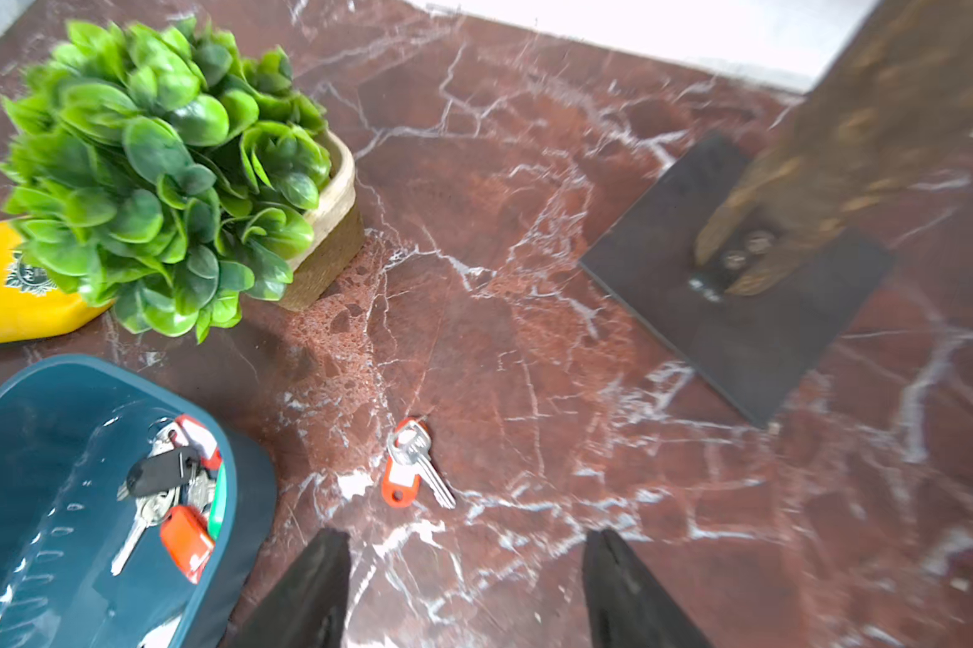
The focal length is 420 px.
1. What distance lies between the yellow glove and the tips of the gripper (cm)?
39.5 centimeters, roughly.
